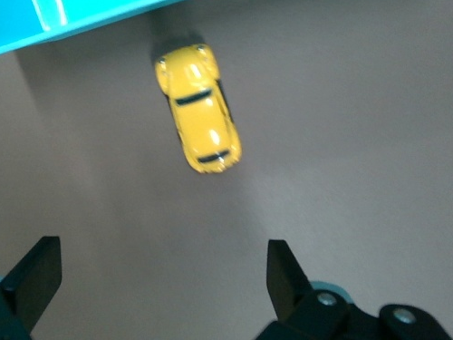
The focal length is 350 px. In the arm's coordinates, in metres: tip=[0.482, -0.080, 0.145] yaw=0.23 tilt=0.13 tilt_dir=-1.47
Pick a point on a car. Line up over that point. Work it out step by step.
Car: at (199, 106)
Where the gripper would land: (178, 158)
Gap right in the picture: about 0.019 m
Gap up in the picture: about 0.055 m
Picture right, in the arm's axes = (cos(yaw), sin(yaw)) = (cos(0.23), sin(0.23)) = (0.974, 0.228)
Picture up, in the arm's axes = (-sin(yaw), cos(yaw)) = (-0.228, 0.974)
Move = gap right * picture right + gap up * picture up = 0.019 * (0.974, 0.228) + 0.055 * (-0.228, 0.974) = (0.006, 0.058) m
Target = tip + move = (0.482, -0.080) + (0.006, 0.058) = (0.488, -0.022) m
Length of the move = sqrt(0.006^2 + 0.058^2) = 0.058 m
Lined up before the move (within 0.02 m)? 0.058 >= 0.02, so no
